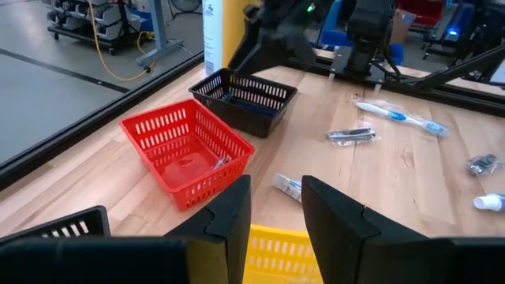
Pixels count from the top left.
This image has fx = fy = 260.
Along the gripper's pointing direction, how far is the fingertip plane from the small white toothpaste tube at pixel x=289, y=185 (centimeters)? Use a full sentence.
Along where the gripper points, the separation between its tips and the small white toothpaste tube at pixel x=289, y=185 is 18.1 cm.
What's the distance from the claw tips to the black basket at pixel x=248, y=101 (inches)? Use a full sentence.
The black basket at pixel x=248, y=101 is located 15.5 in from the end effector's fingertips.
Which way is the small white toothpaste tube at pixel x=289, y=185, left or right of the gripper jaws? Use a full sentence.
In the photo, the small white toothpaste tube at pixel x=289, y=185 is found to the right of the gripper.
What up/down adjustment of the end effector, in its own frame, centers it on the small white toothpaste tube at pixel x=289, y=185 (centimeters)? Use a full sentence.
The up/down offset of the small white toothpaste tube at pixel x=289, y=185 from the tool axis, in the end effector's frame, is 9.9 cm down.
